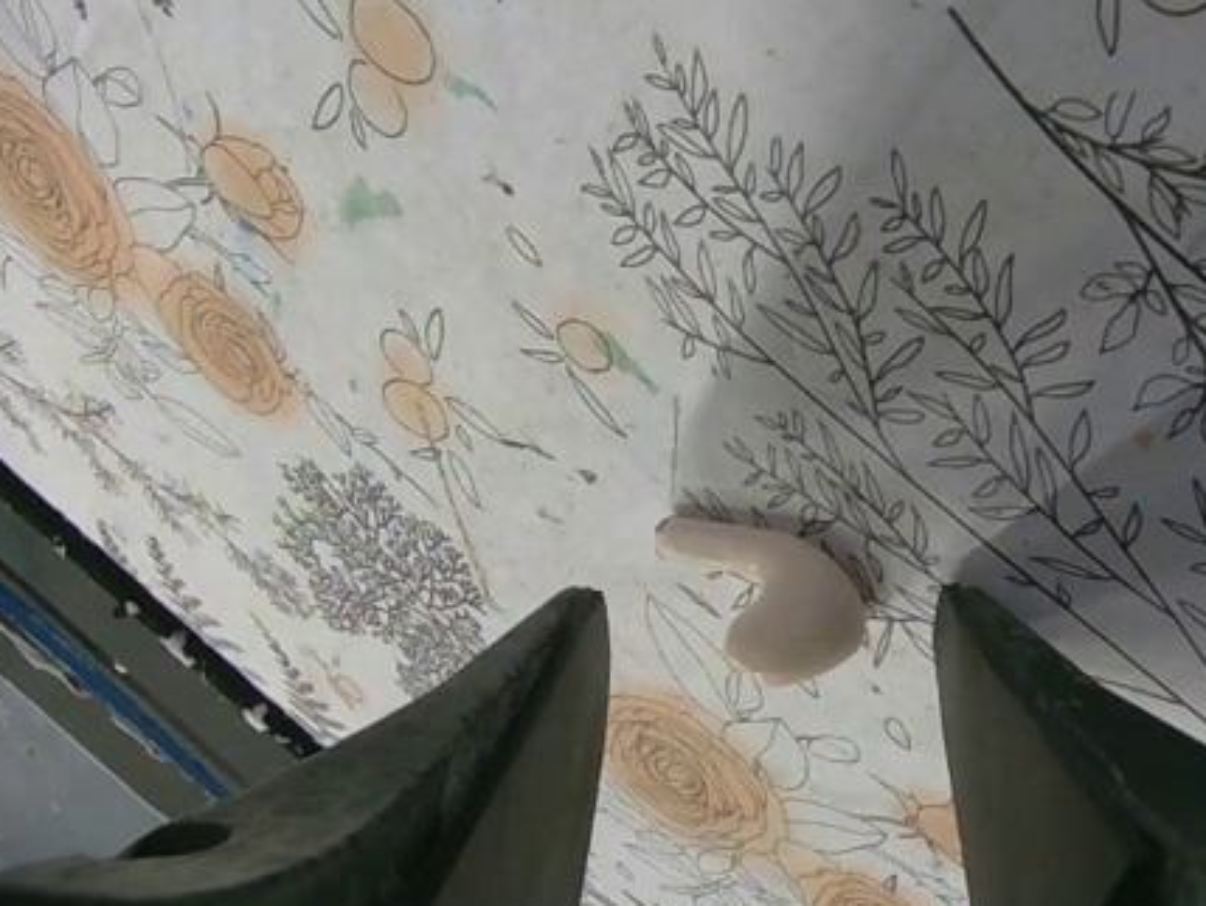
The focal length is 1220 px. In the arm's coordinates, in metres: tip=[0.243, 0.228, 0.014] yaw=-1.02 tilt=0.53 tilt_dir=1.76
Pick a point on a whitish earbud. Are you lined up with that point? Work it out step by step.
Whitish earbud: pixel (796, 631)
Going straight down, the gripper lands at: (795, 580)
Offset right in the picture ≈ 0.002 m
Offset up in the picture ≈ -0.005 m
Picture right, in the arm's axes = (cos(yaw), sin(yaw)) = (cos(-1.02), sin(-1.02)) = (0.523, -0.852)
Picture up, in the arm's axes = (-sin(yaw), cos(yaw)) = (0.852, 0.523)
Move = offset right × picture right + offset up × picture up = 0.002 × (0.523, -0.852) + (-0.005) × (0.852, 0.523) = (-0.003, -0.004) m
Goal = tip + move = (0.243, 0.228) + (-0.003, -0.004) = (0.240, 0.224) m
Length of the move = √((-0.003)² + (-0.004)²) = 0.005 m
Lined up (within 0.02 m)? 0.005 < 0.02, so yes
